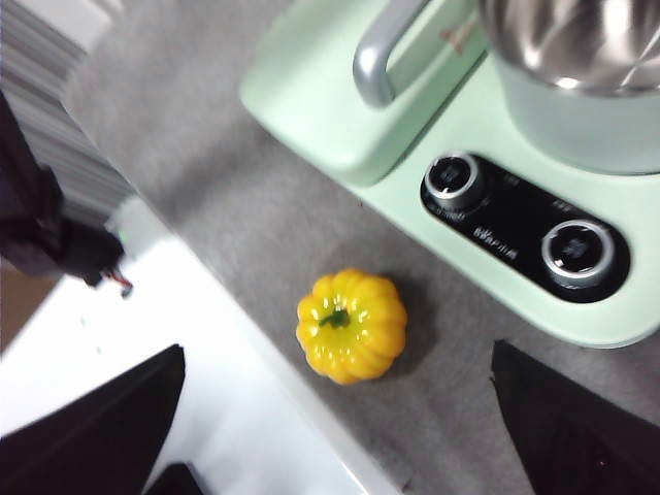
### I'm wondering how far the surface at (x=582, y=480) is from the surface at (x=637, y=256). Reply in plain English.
distance from the surface at (x=637, y=256) to the surface at (x=582, y=480) is roughly 202 mm

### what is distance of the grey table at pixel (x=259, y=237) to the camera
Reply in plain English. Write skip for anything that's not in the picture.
The camera's distance to the grey table at pixel (x=259, y=237) comes out to 451 mm.

